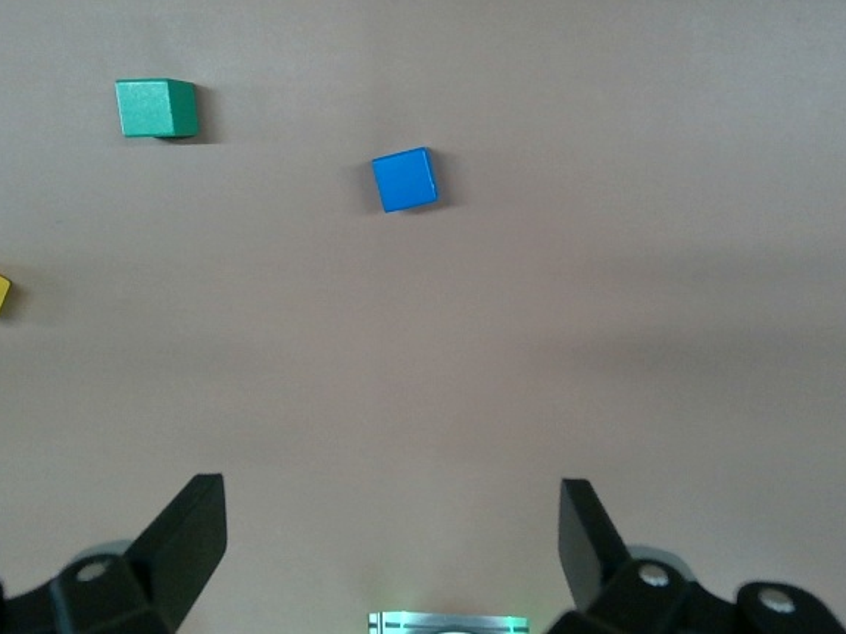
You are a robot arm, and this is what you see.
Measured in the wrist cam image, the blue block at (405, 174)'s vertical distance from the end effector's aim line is 0.116 m up.
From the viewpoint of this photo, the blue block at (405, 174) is 0.511 m away.
